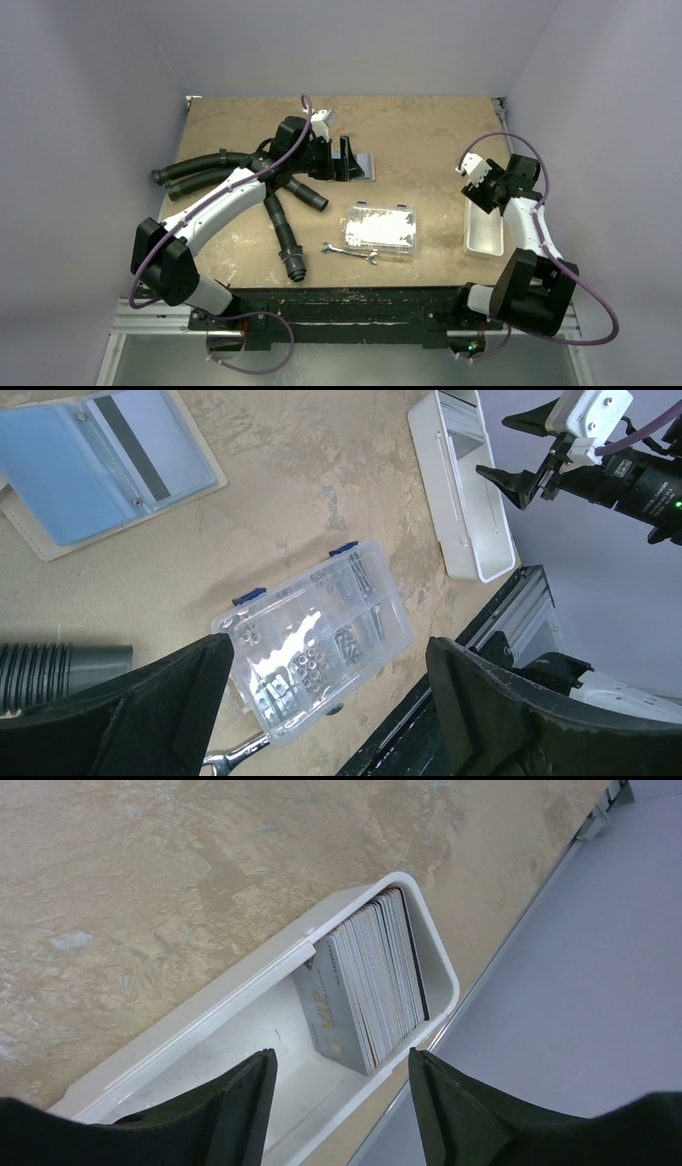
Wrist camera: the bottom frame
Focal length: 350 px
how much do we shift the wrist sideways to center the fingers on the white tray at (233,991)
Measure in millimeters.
50 left
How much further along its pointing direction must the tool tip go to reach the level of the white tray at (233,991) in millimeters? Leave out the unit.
33
